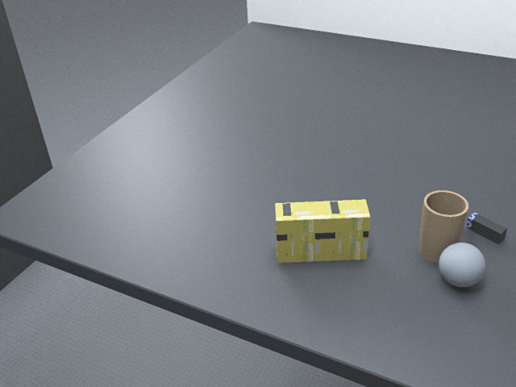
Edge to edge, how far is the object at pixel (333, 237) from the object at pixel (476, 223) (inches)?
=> 6.1 inches
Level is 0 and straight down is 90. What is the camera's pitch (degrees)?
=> 37°
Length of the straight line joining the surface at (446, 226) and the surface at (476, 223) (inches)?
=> 4.1 inches
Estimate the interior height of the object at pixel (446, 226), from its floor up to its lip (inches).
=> 3.0 inches
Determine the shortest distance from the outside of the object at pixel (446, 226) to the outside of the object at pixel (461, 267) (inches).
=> 0.2 inches
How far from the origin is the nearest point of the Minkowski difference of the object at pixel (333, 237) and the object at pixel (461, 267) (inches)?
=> 3.7 inches
